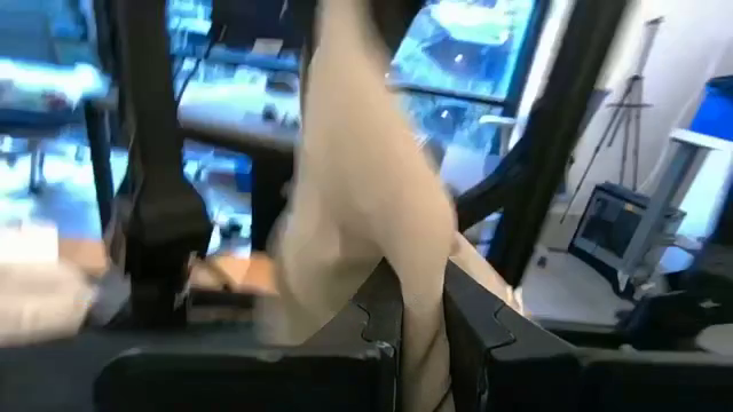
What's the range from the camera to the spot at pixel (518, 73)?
It's roughly 2.932m from the lens.
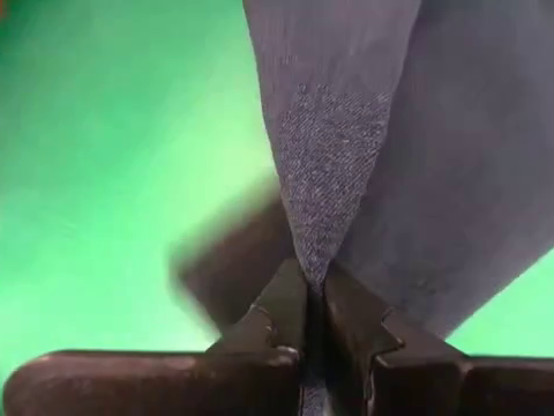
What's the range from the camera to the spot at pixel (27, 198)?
It's roughly 0.251m from the lens.
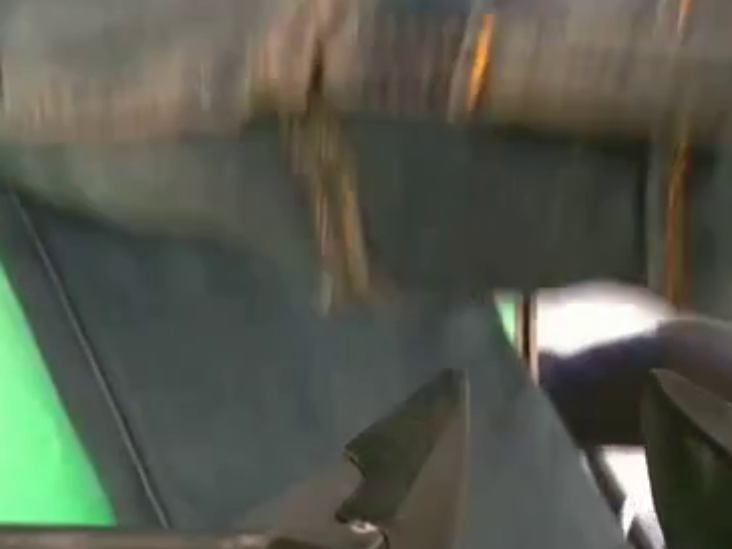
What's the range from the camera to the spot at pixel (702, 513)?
It's roughly 0.073m from the lens.
